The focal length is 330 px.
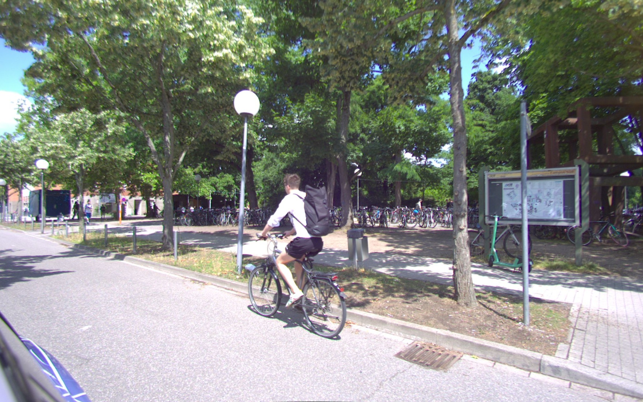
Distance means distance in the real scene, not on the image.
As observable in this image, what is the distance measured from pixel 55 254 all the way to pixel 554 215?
592 inches

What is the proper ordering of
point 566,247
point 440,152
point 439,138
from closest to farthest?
point 566,247
point 439,138
point 440,152

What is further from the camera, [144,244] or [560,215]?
[144,244]

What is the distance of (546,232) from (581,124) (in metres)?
4.36

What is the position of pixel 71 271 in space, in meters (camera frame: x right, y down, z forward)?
(-6.03, 1.71, 8.21)

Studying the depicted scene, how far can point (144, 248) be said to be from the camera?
11638 millimetres

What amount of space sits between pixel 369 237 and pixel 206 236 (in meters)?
7.94

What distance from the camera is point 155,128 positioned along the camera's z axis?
11933mm

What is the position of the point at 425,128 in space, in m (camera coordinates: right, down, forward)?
(3.96, -2.52, 12.12)

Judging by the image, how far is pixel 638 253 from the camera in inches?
322

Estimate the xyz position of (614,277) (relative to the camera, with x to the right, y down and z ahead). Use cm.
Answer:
(575, 145, 644)

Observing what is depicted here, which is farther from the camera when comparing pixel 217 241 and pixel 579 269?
pixel 217 241

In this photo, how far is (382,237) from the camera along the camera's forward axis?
556 inches

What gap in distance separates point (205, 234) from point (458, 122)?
51.0 ft

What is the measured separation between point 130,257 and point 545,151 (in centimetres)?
1550

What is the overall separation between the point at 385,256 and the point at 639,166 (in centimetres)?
952

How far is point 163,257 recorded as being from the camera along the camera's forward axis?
9.59 metres

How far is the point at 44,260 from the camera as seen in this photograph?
10.0 metres

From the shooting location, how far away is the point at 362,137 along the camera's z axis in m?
31.8

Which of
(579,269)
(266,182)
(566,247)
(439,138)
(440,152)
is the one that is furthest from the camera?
(266,182)

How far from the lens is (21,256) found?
35.8 feet

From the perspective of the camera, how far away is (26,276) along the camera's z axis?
7.45 meters

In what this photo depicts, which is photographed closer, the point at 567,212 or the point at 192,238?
the point at 567,212
